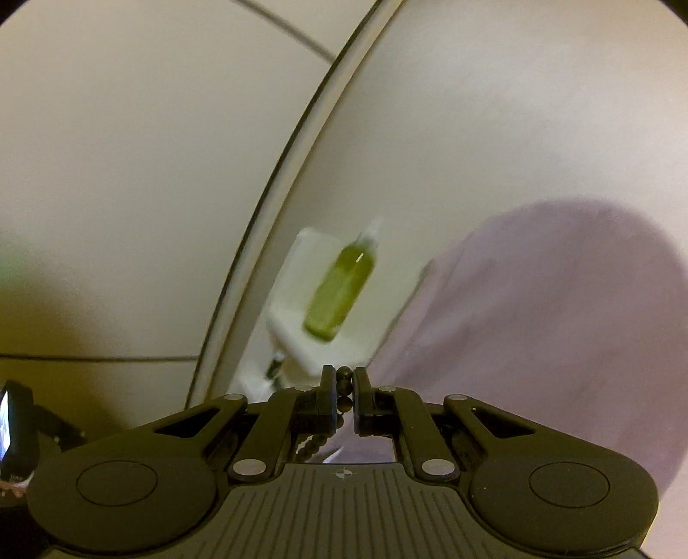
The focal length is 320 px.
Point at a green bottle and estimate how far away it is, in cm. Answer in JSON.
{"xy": [340, 292], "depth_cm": 41.6}
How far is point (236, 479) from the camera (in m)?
0.052
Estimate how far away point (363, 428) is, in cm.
8.8
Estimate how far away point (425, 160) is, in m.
0.411
